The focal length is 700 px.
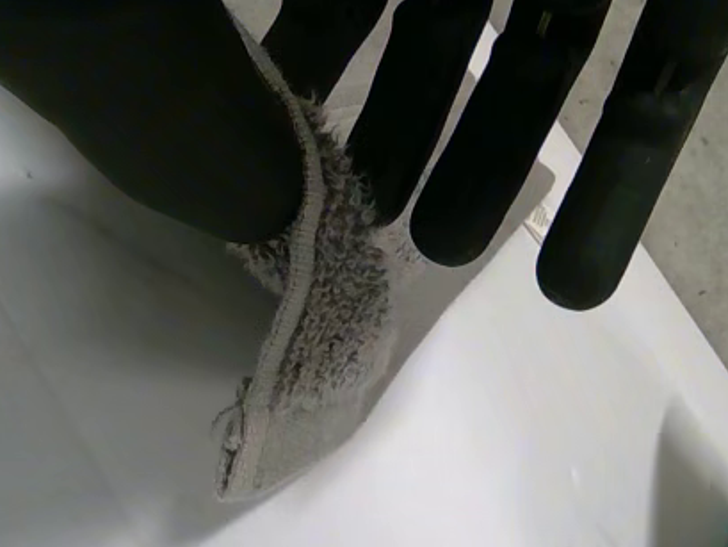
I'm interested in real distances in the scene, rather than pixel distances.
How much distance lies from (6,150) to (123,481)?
0.08 metres

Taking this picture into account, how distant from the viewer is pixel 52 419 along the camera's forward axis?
0.446 feet

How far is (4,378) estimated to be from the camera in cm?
13.3

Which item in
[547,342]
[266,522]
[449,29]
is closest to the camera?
[449,29]

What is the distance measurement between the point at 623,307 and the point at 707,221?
0.570ft

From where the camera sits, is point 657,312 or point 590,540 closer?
point 590,540

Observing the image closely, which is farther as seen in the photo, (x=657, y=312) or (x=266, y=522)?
(x=657, y=312)

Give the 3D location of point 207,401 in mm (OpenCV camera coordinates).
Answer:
(-37, 31, 166)

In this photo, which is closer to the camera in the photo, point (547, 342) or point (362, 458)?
point (362, 458)

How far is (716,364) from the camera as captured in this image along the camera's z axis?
565 millimetres

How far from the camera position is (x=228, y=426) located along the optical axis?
162mm

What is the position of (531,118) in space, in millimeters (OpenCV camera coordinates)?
(31, -29, 131)

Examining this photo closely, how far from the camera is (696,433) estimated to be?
0.42 m

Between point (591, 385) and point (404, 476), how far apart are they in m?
0.17

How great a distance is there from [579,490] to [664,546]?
64mm

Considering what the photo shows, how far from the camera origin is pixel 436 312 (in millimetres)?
269

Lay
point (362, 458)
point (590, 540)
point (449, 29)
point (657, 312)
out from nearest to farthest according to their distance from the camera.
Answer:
1. point (449, 29)
2. point (362, 458)
3. point (590, 540)
4. point (657, 312)

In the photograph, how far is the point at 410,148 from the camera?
13.8 centimetres

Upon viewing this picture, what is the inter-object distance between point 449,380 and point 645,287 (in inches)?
13.16

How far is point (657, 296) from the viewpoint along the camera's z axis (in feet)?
1.78

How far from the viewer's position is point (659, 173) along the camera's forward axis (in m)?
0.12

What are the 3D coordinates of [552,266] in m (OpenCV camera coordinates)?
(0.033, -0.001, 0.122)

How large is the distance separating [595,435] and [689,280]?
0.33 metres
